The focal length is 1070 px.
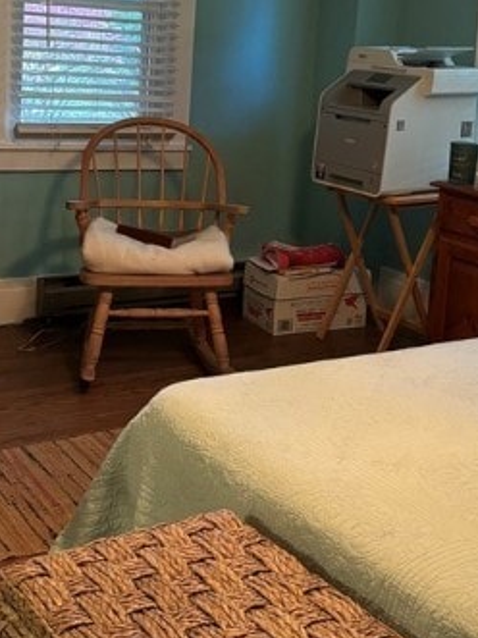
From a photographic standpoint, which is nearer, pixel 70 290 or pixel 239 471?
pixel 239 471

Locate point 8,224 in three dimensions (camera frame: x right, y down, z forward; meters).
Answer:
(-0.93, -0.38, 4.34)

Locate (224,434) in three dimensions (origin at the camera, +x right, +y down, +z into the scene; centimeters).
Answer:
(-3, 21, 204)

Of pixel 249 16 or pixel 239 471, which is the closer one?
pixel 239 471

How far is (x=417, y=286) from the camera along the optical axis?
4509mm

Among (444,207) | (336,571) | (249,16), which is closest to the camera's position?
(336,571)

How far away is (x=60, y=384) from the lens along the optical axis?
3.80m

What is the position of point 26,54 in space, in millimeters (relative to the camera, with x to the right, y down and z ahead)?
(-843, -1045, 4198)

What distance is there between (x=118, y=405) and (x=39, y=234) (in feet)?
3.56

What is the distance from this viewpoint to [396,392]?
228cm

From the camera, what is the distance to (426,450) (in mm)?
1997

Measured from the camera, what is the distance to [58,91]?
4308 millimetres

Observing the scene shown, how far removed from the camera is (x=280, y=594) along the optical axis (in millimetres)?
1597

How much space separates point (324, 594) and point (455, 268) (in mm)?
2324

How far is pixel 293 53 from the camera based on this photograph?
15.7 feet

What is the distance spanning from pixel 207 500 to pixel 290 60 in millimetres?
3159

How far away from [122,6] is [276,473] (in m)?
2.93

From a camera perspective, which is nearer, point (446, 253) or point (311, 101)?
point (446, 253)

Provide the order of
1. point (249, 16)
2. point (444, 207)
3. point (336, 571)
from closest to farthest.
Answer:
point (336, 571), point (444, 207), point (249, 16)

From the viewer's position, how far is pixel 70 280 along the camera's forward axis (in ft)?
14.5

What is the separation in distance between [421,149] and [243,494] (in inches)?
93.9

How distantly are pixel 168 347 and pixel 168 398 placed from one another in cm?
206

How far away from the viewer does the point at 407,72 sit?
3.92 meters
